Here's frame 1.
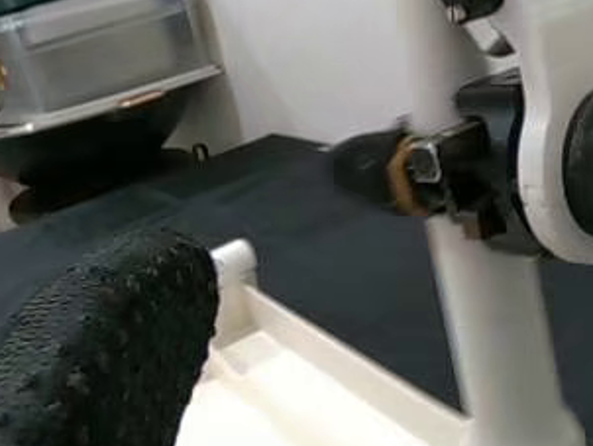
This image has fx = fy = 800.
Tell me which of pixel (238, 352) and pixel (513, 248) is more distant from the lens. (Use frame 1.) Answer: pixel (238, 352)
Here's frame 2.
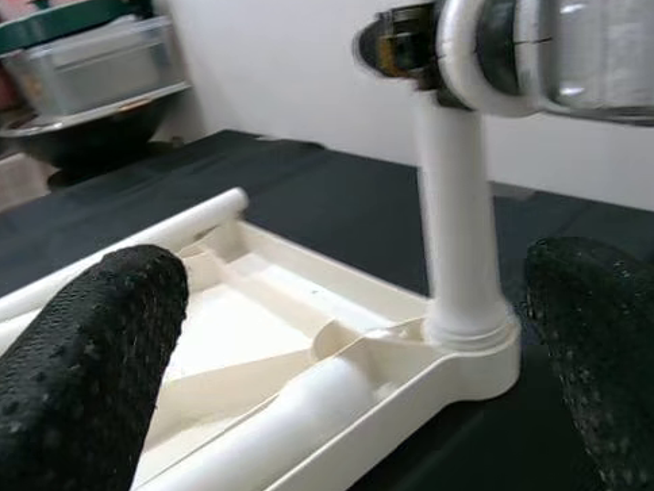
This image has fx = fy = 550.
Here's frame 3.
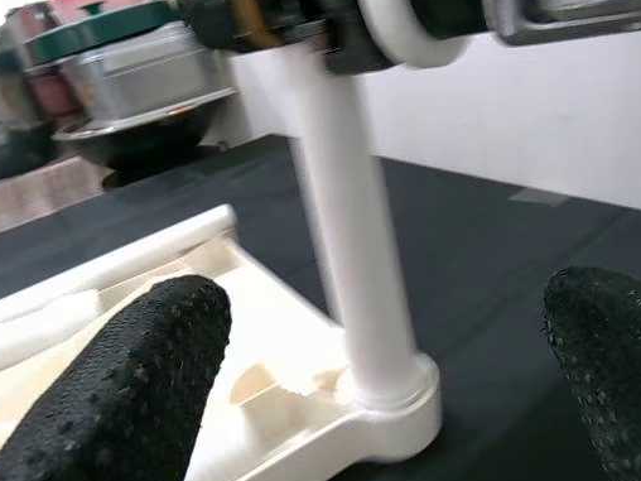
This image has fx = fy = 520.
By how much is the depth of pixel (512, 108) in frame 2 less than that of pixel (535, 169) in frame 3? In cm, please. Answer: 30cm
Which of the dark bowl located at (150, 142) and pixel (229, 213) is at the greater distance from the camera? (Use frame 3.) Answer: the dark bowl located at (150, 142)
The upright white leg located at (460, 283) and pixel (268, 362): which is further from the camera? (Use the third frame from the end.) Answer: pixel (268, 362)
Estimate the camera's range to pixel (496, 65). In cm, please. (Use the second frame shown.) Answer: 20cm
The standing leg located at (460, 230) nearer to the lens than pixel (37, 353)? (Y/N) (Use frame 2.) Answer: N
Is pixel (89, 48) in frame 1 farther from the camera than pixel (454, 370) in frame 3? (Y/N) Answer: Y
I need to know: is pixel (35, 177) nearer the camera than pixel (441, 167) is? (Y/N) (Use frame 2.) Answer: N
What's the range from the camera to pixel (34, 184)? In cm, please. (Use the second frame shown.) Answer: 112cm
